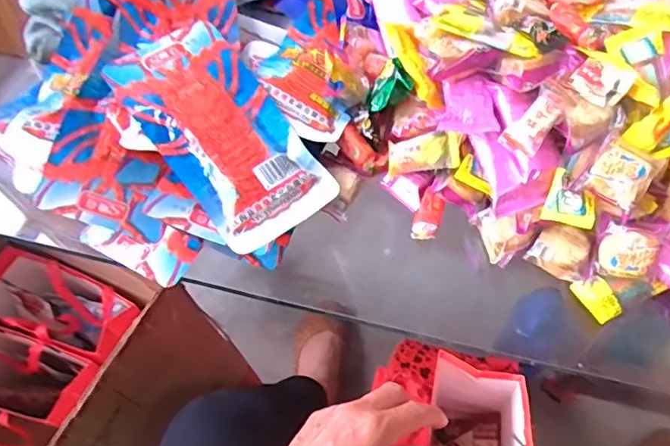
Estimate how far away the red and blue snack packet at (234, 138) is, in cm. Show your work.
Edge pixels: (139, 45), (282, 234)
Physical size ≈ 19.5 cm
Size in pixels = √((282 - 139)² + (234 - 45)²) = 237 px
Focal length ≈ 540 px
Distance from the camera = focal length · physical size / size in pixels = 540 · 19.5 / 237 = 44.4 cm
